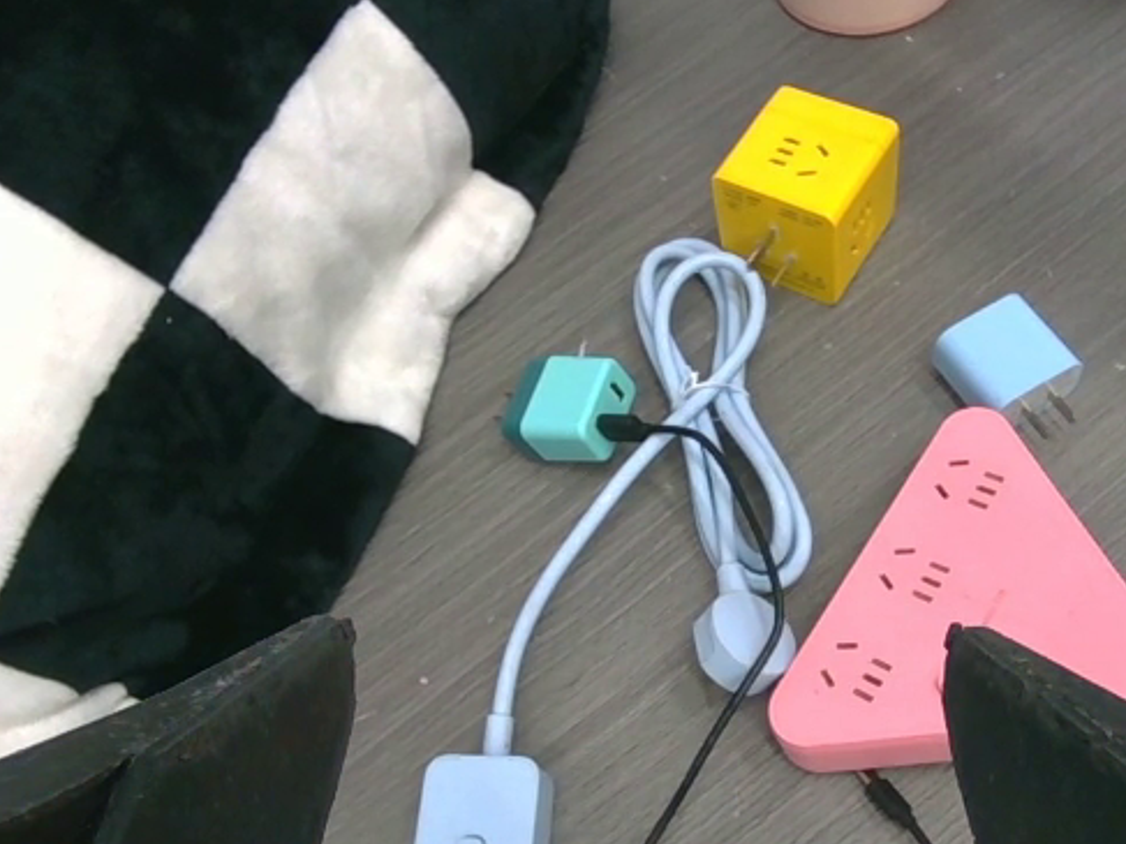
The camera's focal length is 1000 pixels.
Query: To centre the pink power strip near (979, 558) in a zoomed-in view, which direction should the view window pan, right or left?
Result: right
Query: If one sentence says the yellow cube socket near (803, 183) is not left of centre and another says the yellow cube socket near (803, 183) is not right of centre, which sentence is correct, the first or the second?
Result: the first
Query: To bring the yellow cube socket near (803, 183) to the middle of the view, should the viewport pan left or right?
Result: right
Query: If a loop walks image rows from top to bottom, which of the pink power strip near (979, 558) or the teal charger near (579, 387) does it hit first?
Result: the teal charger
